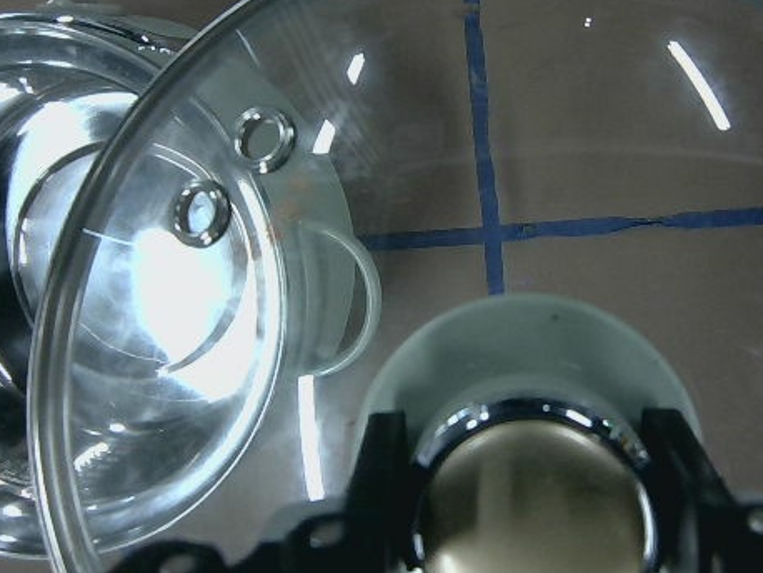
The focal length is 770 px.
Operator: Moving forward 40 centimeters along where it's aimed, does the hand stay short of the lid seen at x=597, y=124? (Y/N)
Robot: N.
Operator: Is the arm lined up on the lid seen at x=597, y=124, give or take 4 centimeters? (Y/N)
Robot: N.
